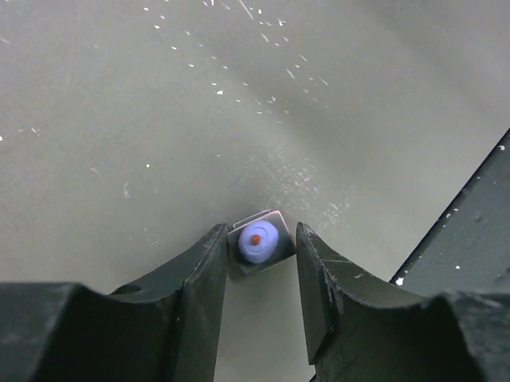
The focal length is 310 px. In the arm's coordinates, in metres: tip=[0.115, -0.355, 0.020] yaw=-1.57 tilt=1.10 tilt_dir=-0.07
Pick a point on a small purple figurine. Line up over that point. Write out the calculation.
Small purple figurine: at (259, 236)
Spot straight below the gripper: (261, 231)
Offset right in the image ≈ -0.002 m
Offset up in the image ≈ -0.004 m
Image right, in the arm's axes = (cos(yaw), sin(yaw)) = (cos(-1.57), sin(-1.57)) = (0.001, -1.000)
Image up, in the arm's axes = (-sin(yaw), cos(yaw)) = (1.000, 0.001)
Move = offset right · image right + offset up · image up = -0.002 · (0.001, -1.000) + (-0.004) · (1.000, 0.001) = (-0.004, 0.002) m
Target = tip + move = (0.115, -0.355) + (-0.004, 0.002) = (0.111, -0.353) m
Length of the move = √((-0.004)² + 0.002²) = 0.004 m
Lined up before the move (within 0.02 m)? 0.004 < 0.02, so yes
